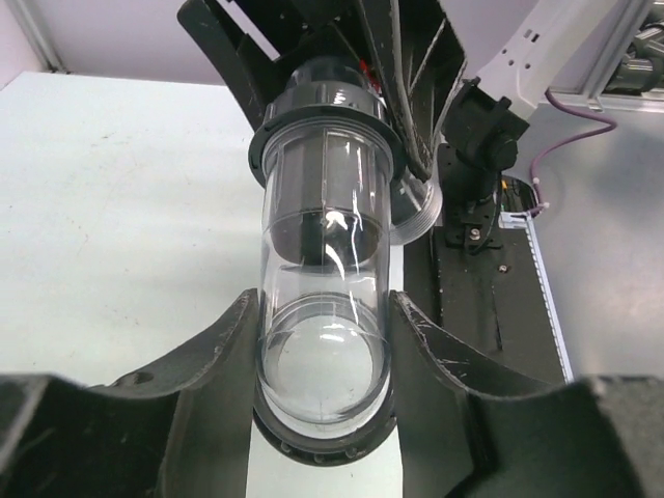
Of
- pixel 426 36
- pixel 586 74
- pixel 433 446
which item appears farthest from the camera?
pixel 586 74

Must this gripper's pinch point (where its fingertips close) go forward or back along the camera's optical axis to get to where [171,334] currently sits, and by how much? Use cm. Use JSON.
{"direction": "forward", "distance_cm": 26.6}

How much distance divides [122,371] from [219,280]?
0.431 ft

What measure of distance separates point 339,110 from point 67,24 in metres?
0.804

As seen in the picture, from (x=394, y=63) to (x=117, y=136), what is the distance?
58.9cm

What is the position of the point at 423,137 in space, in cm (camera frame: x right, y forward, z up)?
(3.9, 17.5, 5.0)

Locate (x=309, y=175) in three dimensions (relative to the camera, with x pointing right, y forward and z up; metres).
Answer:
(-0.009, 0.150, 0.029)

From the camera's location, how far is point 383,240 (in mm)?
145

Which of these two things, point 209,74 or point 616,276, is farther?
point 209,74

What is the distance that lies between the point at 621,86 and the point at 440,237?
0.516 metres

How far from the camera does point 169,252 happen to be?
0.482 meters

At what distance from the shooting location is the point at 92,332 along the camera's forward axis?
16.33 inches

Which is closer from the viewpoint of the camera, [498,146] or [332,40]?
[332,40]

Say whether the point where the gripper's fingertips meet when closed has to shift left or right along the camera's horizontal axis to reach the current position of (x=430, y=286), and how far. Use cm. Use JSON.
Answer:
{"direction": "right", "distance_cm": 11.3}

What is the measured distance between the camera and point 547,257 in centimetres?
48.2

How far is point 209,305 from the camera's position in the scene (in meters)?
0.438

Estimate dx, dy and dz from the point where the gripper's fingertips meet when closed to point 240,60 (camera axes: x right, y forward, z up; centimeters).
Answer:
(-4.3, 4.7, 11.2)

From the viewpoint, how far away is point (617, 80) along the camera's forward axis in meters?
0.702

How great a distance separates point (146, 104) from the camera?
67.4 centimetres

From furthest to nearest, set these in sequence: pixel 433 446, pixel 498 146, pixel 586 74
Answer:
pixel 586 74 > pixel 498 146 > pixel 433 446

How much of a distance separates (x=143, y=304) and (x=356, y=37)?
0.358m

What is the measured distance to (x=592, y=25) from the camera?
38.8 cm

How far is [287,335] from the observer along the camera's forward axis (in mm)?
111

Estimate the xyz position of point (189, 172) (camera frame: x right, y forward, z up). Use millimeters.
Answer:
(-202, 571, 114)

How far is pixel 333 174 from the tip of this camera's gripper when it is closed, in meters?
0.047

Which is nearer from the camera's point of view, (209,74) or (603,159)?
(603,159)

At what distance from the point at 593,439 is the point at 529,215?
1.802 ft
